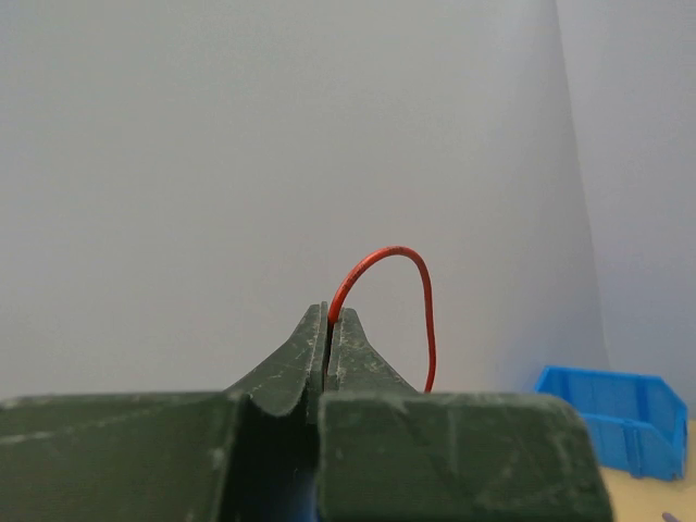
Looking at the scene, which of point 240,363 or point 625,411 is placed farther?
point 625,411

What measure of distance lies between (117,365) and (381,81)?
1.972 ft

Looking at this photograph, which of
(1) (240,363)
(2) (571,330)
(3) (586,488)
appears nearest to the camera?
(3) (586,488)

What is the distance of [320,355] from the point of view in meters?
0.098

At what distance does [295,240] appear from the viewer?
682 mm

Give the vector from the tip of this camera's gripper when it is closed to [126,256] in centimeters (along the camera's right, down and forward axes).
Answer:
(-30.9, -3.2, 44.4)

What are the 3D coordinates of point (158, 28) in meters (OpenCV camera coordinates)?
(-0.259, -0.319, 0.564)

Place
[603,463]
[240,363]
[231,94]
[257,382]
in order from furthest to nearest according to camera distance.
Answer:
1. [603,463]
2. [240,363]
3. [231,94]
4. [257,382]

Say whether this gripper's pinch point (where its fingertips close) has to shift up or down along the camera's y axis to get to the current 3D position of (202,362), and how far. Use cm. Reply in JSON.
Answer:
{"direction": "down", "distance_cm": 13.2}

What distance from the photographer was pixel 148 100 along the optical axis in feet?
1.876

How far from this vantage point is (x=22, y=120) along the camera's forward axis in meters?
0.519

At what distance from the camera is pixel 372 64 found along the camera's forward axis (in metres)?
0.688

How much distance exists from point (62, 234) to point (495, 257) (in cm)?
71.8

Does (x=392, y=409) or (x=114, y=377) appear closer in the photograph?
(x=392, y=409)

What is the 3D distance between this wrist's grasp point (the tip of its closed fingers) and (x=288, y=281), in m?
0.547

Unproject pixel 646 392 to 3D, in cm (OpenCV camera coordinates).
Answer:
(55.5, 23.4, 79.0)

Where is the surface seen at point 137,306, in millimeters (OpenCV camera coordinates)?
(-309, 56, 611)

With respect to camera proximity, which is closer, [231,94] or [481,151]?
[231,94]

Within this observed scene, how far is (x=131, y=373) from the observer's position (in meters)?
0.624

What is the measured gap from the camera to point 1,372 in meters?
0.567

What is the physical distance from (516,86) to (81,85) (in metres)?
0.713

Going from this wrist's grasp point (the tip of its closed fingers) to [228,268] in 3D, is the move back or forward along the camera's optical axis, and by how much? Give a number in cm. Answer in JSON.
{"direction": "forward", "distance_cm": 50.1}

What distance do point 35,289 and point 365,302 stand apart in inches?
19.16

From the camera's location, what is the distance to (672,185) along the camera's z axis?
2.405ft

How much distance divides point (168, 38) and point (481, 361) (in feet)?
2.520

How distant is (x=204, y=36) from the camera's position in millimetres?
588

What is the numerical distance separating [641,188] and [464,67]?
0.398 m
